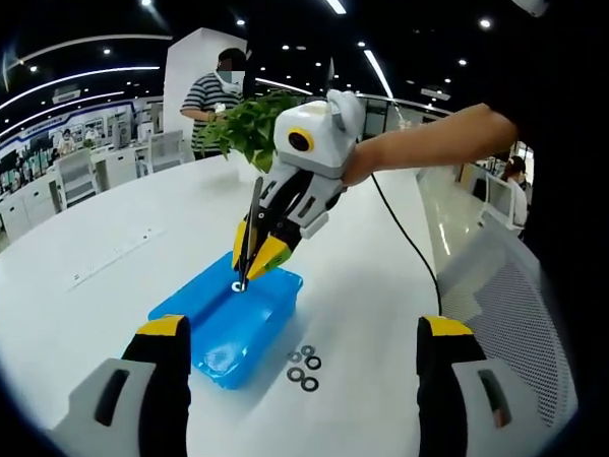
whats closer to the camera point <443, 252> or point <256, 285>
Answer: point <256, 285>
whats closer to the camera point <165, 138> or point <200, 174>
Answer: point <200, 174>
whats closer to the camera point <184, 149> or point <165, 270>
Answer: point <165, 270>
Is point <185, 192> out past 200cm from the camera? Yes or no?
Answer: No.
Give the 3D distance separating point <184, 149> and point <185, 192>. Report lengths in cm. Leave out the unit.
Answer: 225.5
